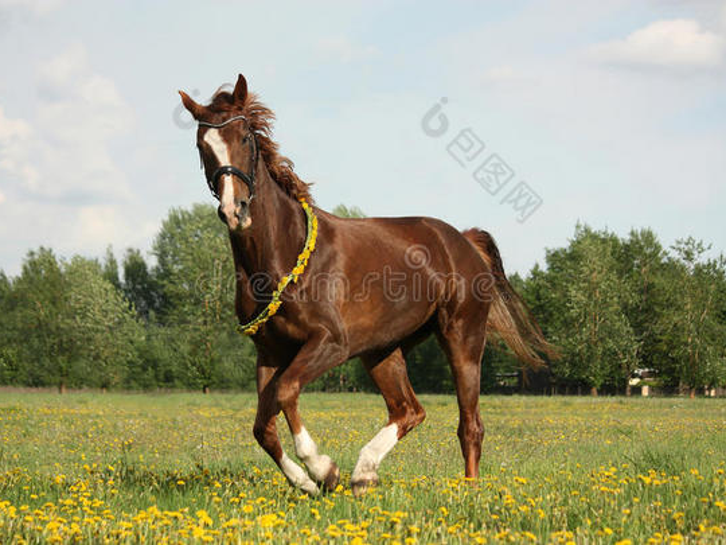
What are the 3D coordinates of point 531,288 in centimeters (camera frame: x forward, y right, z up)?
(6790, 1476, -141)

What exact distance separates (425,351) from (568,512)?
5501cm

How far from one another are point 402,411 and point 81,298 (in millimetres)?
52469

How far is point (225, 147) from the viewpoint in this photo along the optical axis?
19.6 ft

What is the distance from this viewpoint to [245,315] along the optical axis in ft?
21.1

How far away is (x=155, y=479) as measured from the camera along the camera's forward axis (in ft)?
23.4

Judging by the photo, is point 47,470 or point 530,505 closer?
point 530,505

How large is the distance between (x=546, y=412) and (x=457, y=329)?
18829 mm

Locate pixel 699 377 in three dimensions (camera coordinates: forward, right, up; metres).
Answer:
(55.43, 23.99, -7.47)

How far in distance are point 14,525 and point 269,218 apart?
2962 mm

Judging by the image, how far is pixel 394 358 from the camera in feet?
25.3

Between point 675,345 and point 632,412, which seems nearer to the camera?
point 632,412

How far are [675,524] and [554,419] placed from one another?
1615 cm

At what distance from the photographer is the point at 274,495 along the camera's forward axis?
6350mm

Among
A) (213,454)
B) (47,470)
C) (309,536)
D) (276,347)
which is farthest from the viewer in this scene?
(213,454)

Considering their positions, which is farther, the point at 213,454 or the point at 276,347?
the point at 213,454

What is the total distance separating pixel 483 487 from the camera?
6.35 metres

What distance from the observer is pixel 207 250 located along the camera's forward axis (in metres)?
53.5

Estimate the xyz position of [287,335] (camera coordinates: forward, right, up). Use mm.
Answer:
(6421, -632, -525)

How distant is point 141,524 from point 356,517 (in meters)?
1.51

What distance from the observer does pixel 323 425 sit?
56.3 feet

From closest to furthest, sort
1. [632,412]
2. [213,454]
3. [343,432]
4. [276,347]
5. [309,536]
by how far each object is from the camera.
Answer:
[309,536] → [276,347] → [213,454] → [343,432] → [632,412]

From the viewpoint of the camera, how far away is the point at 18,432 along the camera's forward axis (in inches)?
591
